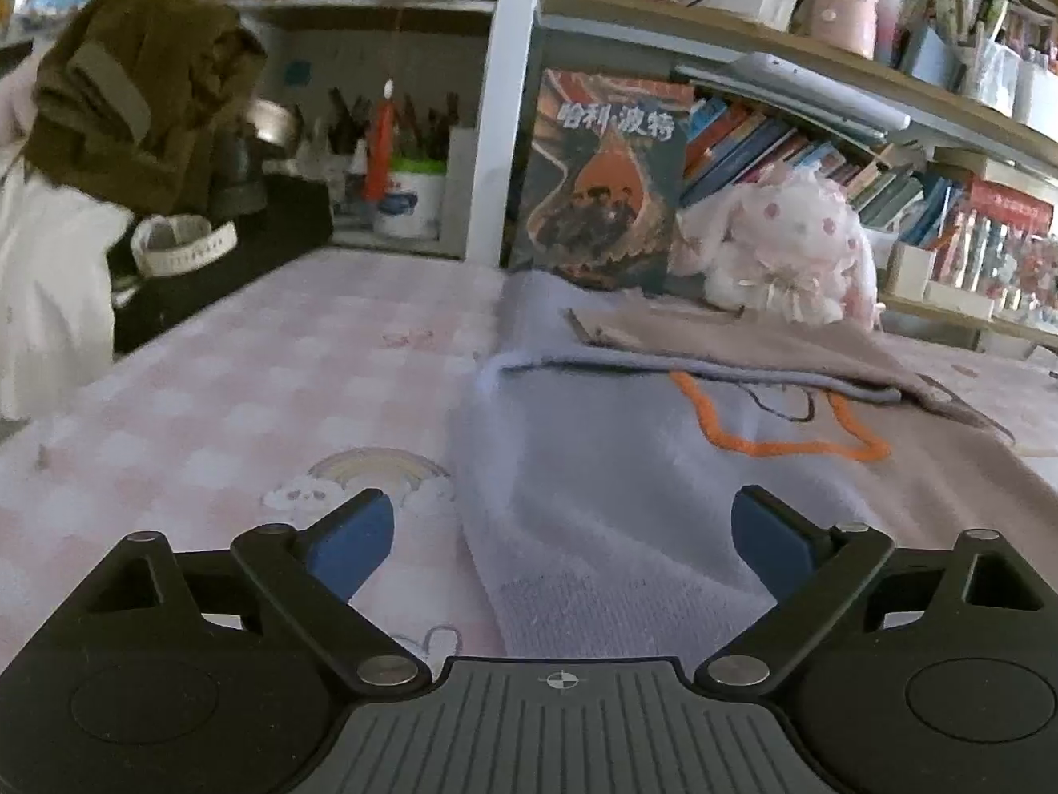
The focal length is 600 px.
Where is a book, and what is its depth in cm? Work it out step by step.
Pixel: (609, 139)
Edges: (527, 167), (680, 192)
Size in pixels = √((680 - 527)² + (192 - 167)²) = 155 px
Actual size ≈ 16.6 cm
Distance = focal length × actual size / size in pixels = 600 × 16.6 / 155 = 64.3 cm
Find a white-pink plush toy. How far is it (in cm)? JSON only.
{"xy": [783, 244], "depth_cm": 59.8}
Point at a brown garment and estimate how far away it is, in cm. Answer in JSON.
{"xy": [138, 85], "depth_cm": 40.4}
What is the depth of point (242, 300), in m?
0.442
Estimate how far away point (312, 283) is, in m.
0.517
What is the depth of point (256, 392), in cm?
31.0
